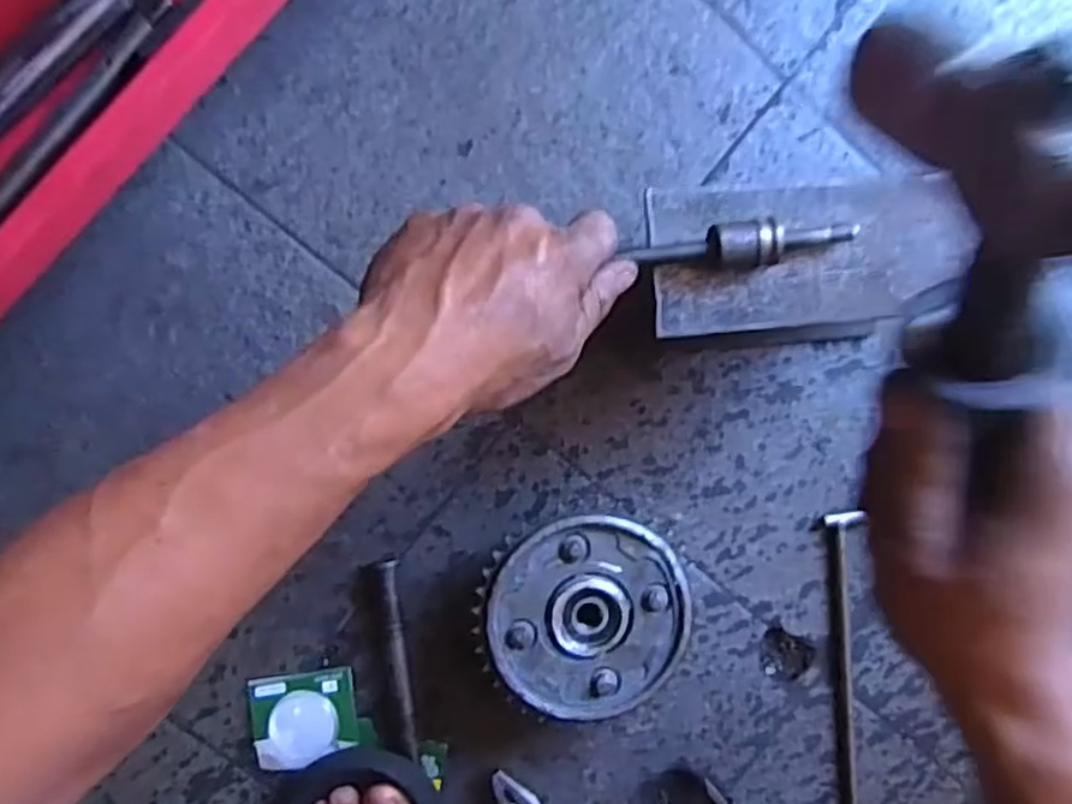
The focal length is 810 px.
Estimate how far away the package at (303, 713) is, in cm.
55.4
